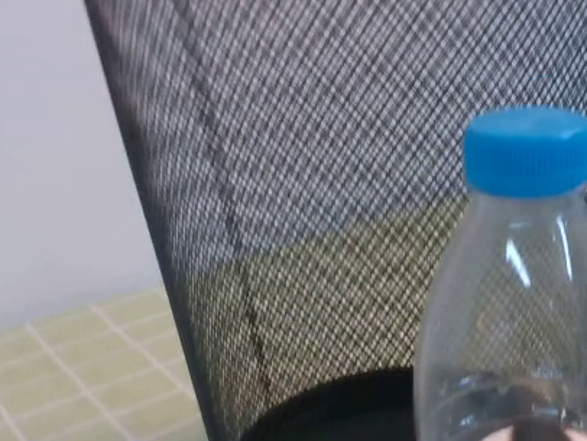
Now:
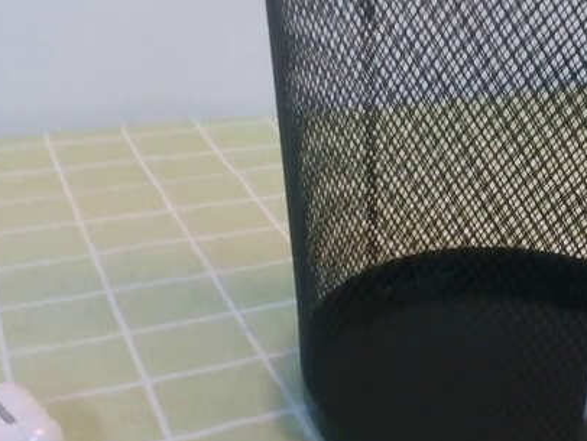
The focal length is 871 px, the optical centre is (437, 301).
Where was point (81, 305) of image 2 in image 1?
out of view
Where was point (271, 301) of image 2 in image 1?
out of view
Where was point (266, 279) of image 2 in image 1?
[182, 438]
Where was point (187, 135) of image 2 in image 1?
[86, 318]
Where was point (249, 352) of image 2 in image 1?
out of view
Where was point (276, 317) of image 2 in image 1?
out of view
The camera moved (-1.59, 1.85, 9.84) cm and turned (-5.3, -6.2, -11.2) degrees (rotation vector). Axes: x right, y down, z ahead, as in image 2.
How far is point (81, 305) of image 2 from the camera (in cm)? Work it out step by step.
Match in image 1: out of view, so can't triangulate
Estimated depth ≈ 40.3 cm
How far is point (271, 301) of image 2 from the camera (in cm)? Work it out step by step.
Match in image 1: out of view, so can't triangulate
Estimated depth ≈ 41.9 cm
